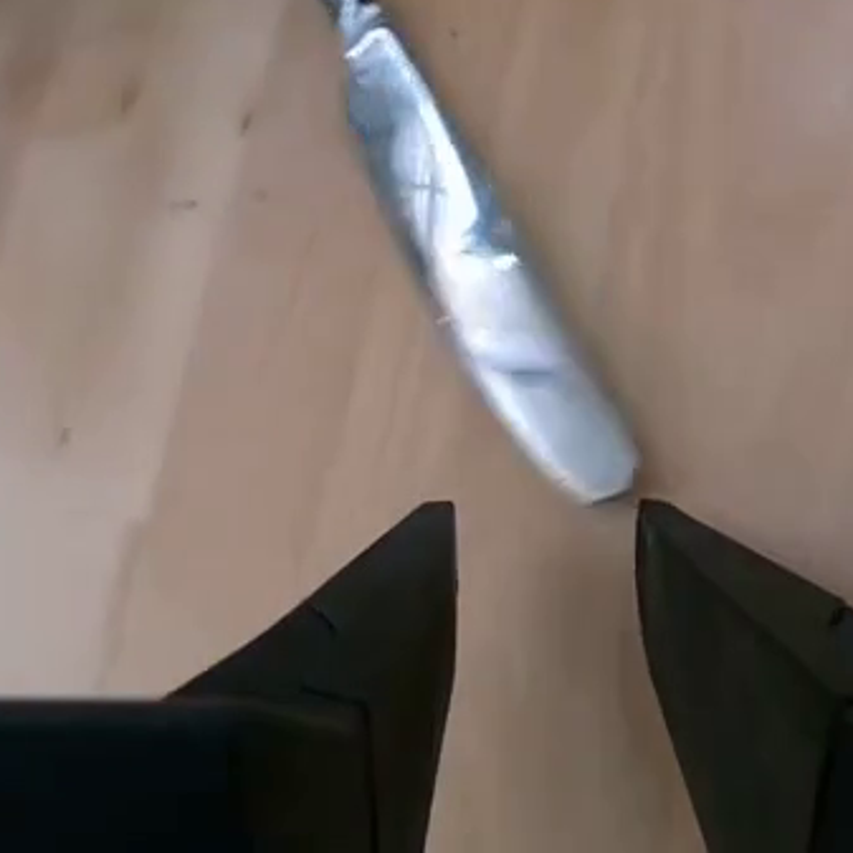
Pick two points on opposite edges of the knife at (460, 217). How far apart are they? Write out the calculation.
True size ≈ 1.8 cm
Edges: (404, 249), (494, 198)
Apparent size = √((494 − 404)² + (249 − 198)²) = 103 px
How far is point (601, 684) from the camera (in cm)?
11.0
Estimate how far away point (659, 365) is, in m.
0.12
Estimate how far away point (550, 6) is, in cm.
14.4
